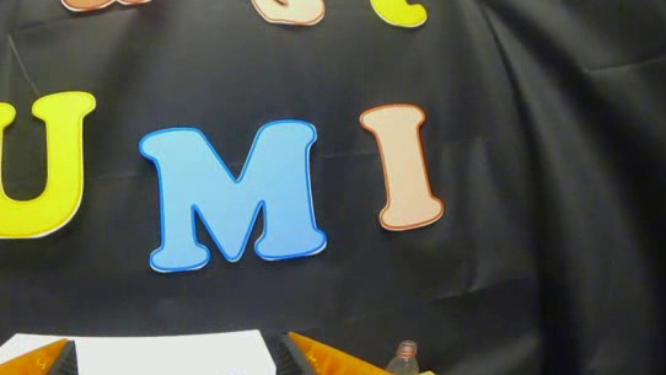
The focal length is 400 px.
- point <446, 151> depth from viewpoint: 93 centimeters
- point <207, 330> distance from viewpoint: 70 centimeters
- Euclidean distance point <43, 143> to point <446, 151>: 88 centimeters
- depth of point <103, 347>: 47 centimeters
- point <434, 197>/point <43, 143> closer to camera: point <43, 143>
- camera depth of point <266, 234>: 76 centimeters
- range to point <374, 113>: 87 centimeters
